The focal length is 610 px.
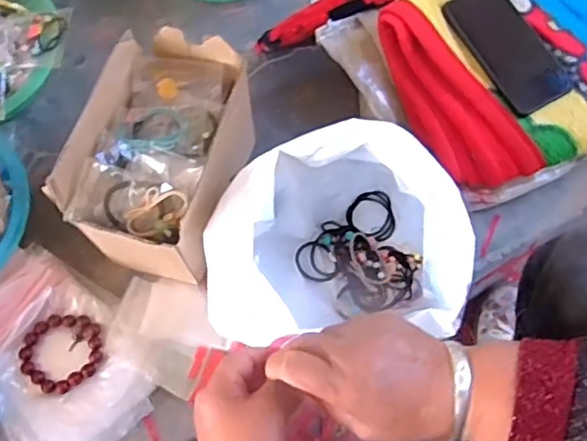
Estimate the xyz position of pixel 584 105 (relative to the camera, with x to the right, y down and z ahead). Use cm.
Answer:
(33.1, -13.1, 68.9)

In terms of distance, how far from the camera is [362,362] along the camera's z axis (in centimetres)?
37.3

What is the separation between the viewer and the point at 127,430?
625 mm

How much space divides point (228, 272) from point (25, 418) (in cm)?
26.7

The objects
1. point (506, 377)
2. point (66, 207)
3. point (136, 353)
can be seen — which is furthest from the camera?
point (136, 353)

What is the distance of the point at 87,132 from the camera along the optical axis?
578 millimetres

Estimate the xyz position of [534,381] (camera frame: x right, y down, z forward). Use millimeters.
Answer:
(143, 95, 358)

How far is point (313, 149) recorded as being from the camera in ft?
1.869

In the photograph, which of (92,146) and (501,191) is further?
(501,191)

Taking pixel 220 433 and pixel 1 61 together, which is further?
pixel 1 61

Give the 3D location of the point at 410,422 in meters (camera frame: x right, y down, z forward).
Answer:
(0.072, 0.124, 0.373)

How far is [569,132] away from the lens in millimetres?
693

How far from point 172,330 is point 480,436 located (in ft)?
1.280

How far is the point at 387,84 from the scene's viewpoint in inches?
28.40

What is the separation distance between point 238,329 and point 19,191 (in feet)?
0.943

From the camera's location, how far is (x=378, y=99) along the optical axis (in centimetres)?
72.0

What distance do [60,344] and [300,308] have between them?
0.858 ft

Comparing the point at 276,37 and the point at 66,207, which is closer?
the point at 66,207

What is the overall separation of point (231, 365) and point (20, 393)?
33.1 centimetres

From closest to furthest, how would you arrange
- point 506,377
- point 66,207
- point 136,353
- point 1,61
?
1. point 506,377
2. point 66,207
3. point 136,353
4. point 1,61

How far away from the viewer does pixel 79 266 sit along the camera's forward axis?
713 mm

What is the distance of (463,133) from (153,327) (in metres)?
0.411

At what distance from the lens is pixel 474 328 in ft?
2.811
